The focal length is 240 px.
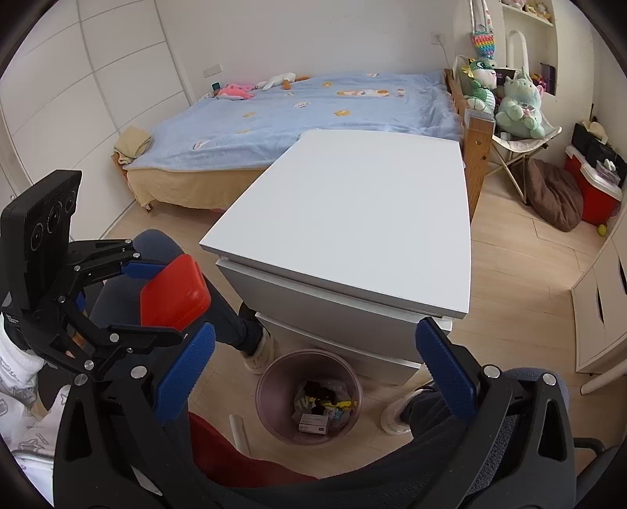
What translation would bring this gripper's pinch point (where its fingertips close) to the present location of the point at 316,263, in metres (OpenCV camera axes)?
(0.002, -0.026, 0.129)

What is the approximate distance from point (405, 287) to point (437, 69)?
1.54m

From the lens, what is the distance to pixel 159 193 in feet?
3.75

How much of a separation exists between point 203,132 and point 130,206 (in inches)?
50.07

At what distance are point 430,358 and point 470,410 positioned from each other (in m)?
0.04

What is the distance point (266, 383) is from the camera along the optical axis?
1.467 feet

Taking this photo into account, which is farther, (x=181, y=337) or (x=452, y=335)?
(x=452, y=335)

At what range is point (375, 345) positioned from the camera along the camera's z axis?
34.1cm

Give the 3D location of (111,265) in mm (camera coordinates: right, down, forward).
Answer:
(-179, 10, 158)

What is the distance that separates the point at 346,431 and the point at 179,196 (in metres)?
1.18

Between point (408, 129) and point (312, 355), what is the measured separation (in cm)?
58.0

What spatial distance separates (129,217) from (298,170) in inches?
74.41

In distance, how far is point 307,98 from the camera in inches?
42.38

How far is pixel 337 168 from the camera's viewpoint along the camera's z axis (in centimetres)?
37.9

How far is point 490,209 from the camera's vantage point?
891 millimetres

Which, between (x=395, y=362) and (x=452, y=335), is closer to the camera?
(x=395, y=362)

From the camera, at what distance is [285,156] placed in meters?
0.45

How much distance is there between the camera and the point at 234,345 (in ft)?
1.84

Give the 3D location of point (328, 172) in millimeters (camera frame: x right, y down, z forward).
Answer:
(24, -132, 377)

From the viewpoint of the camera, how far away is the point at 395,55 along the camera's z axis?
104.9 cm

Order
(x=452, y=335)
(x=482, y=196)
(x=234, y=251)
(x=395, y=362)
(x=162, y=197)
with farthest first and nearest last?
(x=162, y=197) > (x=482, y=196) > (x=452, y=335) > (x=395, y=362) > (x=234, y=251)

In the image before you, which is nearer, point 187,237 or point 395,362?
point 395,362

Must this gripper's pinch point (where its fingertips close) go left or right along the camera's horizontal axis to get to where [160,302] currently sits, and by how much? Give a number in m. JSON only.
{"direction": "left", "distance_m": 0.114}

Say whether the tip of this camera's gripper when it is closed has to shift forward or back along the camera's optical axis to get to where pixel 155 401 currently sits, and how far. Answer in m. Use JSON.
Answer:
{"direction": "back", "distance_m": 0.075}

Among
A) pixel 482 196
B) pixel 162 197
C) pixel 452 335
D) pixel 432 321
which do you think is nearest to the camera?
pixel 432 321

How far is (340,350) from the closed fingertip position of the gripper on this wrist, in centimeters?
33.9

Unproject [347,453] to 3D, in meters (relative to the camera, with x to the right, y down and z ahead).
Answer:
(0.086, 0.507, 0.453)
